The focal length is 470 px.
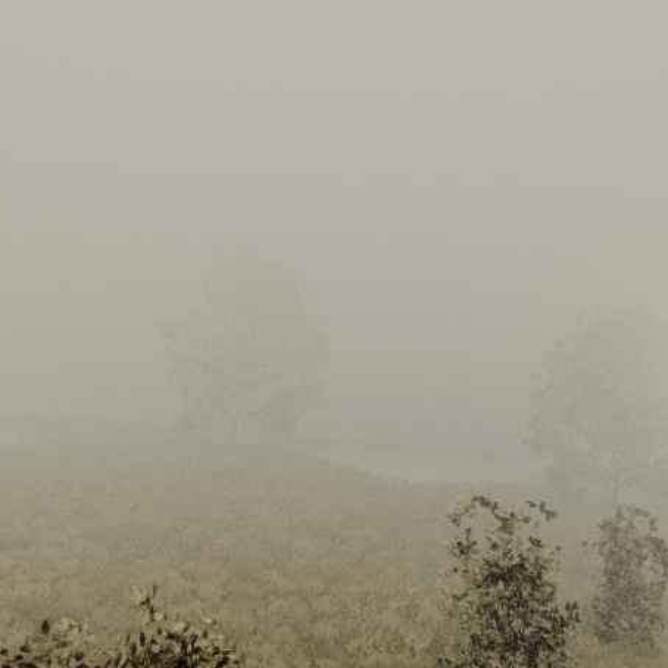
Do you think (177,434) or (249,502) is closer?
(249,502)

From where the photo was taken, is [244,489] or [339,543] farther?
[244,489]

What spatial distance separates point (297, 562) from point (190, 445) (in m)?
28.8

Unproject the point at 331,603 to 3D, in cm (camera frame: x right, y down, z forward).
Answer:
(2, 697, 1320)

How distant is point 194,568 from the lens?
49.0 ft

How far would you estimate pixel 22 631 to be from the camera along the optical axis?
33.5ft

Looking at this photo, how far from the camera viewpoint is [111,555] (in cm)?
1481

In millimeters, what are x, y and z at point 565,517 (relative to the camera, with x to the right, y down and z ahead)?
(13785, 10746, 28321)

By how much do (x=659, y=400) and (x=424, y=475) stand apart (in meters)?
21.5

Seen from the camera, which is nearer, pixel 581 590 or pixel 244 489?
pixel 581 590

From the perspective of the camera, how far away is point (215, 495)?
80.9ft

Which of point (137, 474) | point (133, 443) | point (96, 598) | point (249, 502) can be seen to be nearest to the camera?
point (96, 598)

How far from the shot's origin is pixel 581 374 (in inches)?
1355

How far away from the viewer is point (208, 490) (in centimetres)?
2511

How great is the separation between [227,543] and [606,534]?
38.3 ft

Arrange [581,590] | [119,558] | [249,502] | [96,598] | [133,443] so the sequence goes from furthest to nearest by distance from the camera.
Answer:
[133,443]
[249,502]
[581,590]
[119,558]
[96,598]

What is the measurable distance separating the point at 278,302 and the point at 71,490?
22848 millimetres

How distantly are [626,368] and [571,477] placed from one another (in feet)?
28.2
